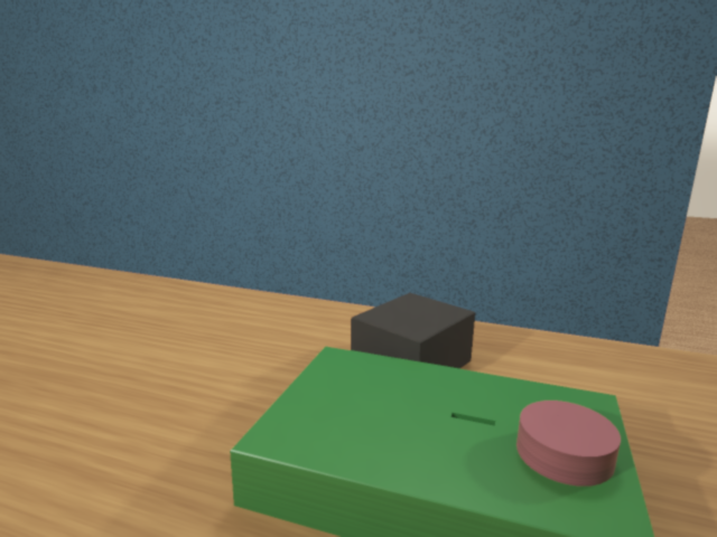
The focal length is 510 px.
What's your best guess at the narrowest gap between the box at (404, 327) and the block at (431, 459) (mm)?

approx. 7 mm

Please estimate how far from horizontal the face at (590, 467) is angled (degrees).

approx. 90°

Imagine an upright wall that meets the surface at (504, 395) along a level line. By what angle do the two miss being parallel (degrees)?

approx. 90°

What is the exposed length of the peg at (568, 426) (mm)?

approx. 14 mm

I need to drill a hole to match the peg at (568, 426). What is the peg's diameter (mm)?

approx. 40 mm

